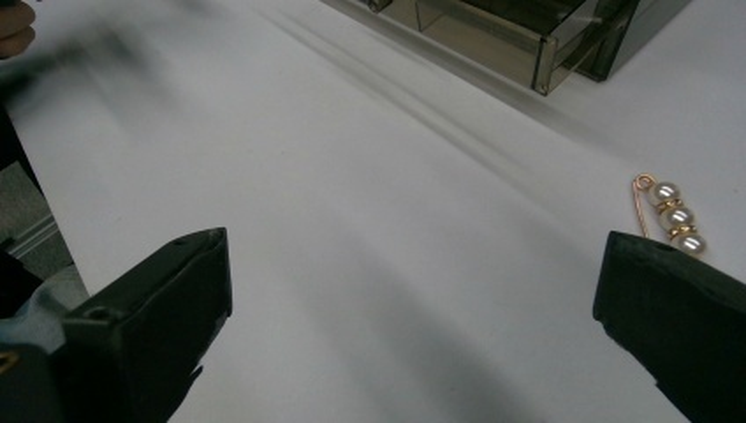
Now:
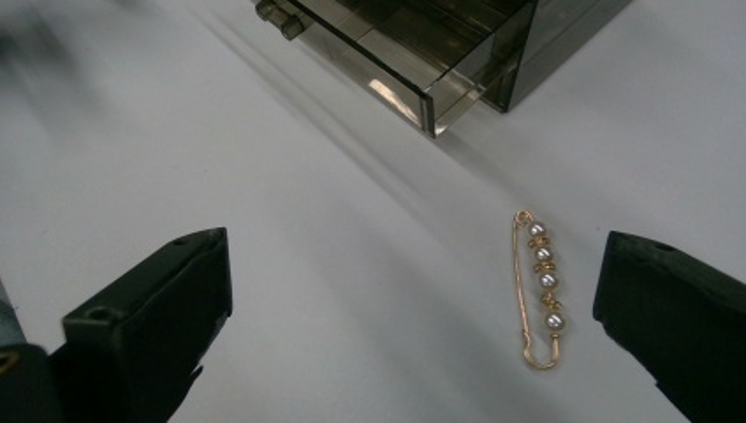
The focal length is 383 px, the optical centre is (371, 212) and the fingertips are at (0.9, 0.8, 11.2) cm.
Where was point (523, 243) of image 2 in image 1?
[649, 208]
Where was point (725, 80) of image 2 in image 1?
out of view
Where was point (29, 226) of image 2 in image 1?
[102, 214]
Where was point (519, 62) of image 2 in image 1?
[631, 16]
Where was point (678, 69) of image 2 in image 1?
out of view
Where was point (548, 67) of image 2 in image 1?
[648, 32]
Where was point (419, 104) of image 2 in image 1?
[537, 52]
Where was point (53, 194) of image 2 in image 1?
[127, 183]
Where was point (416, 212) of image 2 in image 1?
[517, 182]
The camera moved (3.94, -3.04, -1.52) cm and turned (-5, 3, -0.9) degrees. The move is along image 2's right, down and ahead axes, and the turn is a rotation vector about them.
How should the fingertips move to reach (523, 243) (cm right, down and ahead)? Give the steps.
Match in image 1: (649, 208)
Lens distortion: small
Without the rotation = (649, 208) rotated by (5, -3, 0.9) degrees = (621, 179)
Parallax in x = 621 - 523 = 98 px
Pixels from centre = 621 - 371 = 250 px
Depth = (focal length · move right - pixels from centre · move ahead) / parallax = (383 · 3.94 - 250 · (-1.52)) / 98 = (1509.02 - (-380)) / 98 = 1889.02 / 98 = 19.3 cm
Right of the camera = (x - centre x) · depth / focal length = (523 - 371) · 19.3 / 383 = 7.7 cm
Down from the camera = (y - centre y) · depth / focal length = (243 - 212) · 19.3 / 383 = 1.6 cm
Offset = (right, down, depth) - fingertips = (7.7, 1.6, 19.3) - (0.9, 0.8, 11.2) = (6.8, 0.8, 8.1) cm
Between the fingers? no
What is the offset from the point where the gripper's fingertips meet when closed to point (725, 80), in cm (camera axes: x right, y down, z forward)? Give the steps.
Match in image 1: out of view, so can't triangulate
Depth ≈ 21.5 cm
Right of the camera ≈ 20.1 cm
Down from the camera ≈ -7.5 cm
Offset = (right, down, depth) - fingertips = (20.1, -7.5, 21.5) - (0.9, 0.8, 11.2) = (19.2, -8.3, 10.3) cm
Between the fingers? no
